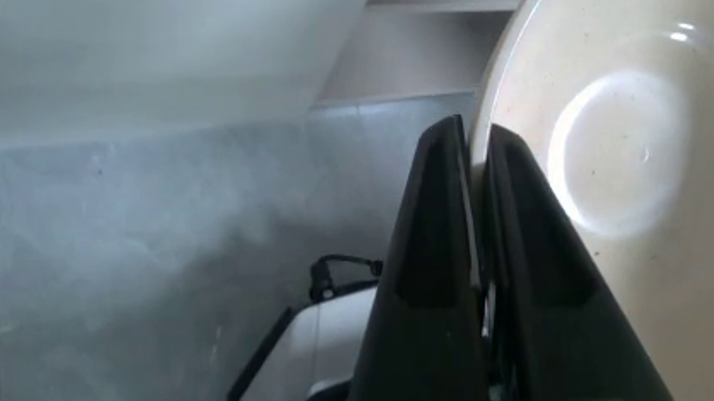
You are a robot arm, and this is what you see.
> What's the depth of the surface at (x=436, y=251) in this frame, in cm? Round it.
8 cm
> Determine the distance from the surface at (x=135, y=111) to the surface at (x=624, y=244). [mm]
653 mm
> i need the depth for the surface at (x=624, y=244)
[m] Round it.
0.16 m
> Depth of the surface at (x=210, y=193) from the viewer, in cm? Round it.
91 cm
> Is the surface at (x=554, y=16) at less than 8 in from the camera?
yes
